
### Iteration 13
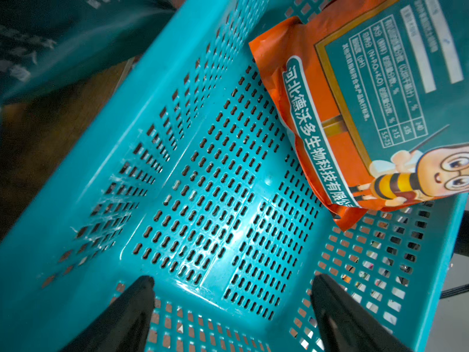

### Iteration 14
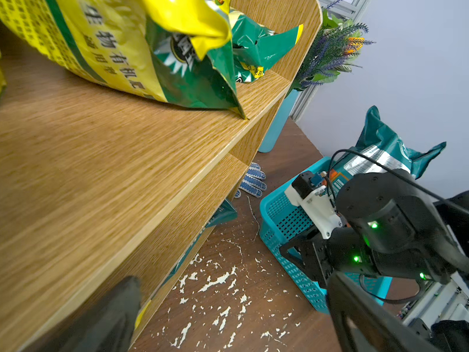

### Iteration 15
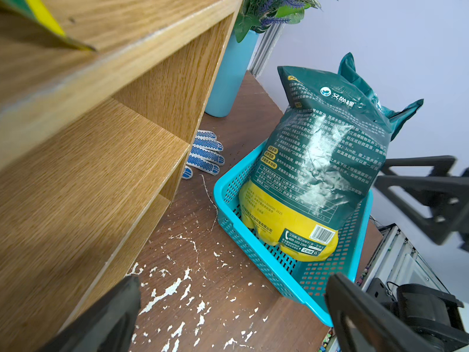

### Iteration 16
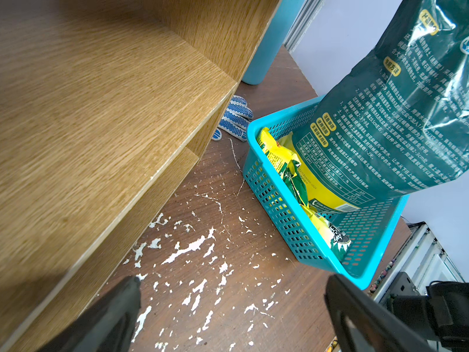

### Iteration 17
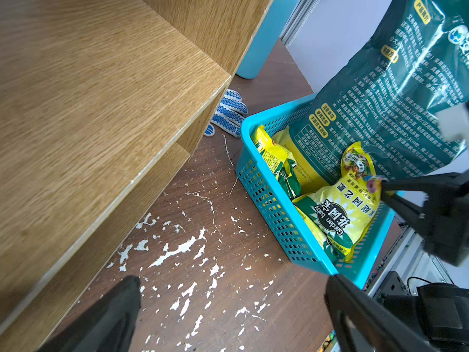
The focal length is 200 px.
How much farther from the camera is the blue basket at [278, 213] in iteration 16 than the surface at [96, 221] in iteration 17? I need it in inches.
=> 9.1 inches
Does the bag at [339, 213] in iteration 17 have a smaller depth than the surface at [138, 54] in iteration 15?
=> no
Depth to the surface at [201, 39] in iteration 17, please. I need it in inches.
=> 7.4 inches
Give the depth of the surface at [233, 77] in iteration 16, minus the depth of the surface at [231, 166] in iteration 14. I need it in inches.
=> -5.0 inches
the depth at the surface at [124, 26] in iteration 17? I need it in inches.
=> 6.4 inches
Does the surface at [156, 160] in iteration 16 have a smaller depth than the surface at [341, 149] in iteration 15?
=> yes
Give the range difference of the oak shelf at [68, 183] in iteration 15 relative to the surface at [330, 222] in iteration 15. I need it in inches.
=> -6.0 inches
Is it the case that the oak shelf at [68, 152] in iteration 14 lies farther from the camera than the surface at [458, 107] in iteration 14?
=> no
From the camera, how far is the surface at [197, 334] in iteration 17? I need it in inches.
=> 9.7 inches
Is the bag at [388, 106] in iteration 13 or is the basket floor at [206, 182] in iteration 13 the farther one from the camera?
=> the basket floor
